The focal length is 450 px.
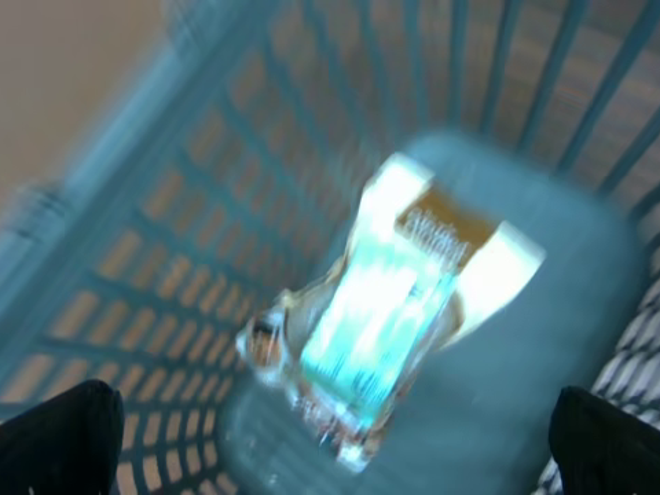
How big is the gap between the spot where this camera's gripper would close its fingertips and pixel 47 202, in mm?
160

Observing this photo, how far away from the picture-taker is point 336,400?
34.1cm

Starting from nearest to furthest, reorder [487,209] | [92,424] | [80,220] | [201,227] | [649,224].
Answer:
[92,424] < [80,220] < [201,227] < [649,224] < [487,209]

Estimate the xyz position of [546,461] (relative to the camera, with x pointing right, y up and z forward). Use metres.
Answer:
(0.159, -0.156, 0.324)

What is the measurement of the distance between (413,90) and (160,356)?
0.882ft

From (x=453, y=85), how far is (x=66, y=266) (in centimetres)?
28.8

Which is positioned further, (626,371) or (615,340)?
(615,340)

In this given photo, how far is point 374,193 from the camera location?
397 millimetres

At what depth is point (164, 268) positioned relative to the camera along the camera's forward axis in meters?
0.251

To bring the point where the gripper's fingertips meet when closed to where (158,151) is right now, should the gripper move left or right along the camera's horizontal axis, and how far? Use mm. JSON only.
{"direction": "left", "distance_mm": 79}

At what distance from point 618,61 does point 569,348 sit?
8.16 inches

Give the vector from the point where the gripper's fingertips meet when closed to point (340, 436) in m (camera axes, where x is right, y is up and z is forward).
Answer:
(0.009, -0.115, 0.256)

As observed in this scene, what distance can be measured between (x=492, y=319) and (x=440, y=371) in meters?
0.060

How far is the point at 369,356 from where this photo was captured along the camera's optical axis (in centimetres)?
33.0

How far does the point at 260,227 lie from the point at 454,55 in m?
0.181

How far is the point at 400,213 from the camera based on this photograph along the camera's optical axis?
37.8cm

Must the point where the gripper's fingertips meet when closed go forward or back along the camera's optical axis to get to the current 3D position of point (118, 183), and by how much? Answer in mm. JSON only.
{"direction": "forward", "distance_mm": 106}

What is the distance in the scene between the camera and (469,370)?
0.354 meters

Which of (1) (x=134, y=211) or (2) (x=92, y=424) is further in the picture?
(1) (x=134, y=211)

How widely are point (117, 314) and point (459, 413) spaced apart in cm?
25.9

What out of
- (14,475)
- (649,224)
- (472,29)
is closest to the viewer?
(14,475)

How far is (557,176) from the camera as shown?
1.194 feet

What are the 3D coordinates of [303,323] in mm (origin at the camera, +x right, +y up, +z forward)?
(-22, -62, 363)

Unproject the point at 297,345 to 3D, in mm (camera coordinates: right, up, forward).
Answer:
(-26, -78, 355)

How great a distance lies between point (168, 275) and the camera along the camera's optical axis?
0.255 m

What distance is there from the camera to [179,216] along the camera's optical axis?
0.787ft

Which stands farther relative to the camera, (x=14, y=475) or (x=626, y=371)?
(x=626, y=371)
